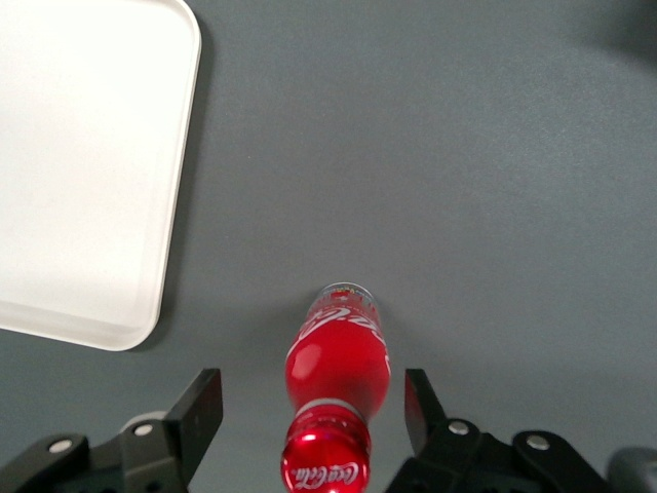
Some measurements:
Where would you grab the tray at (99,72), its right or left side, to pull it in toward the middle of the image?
right
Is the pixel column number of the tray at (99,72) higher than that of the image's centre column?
no
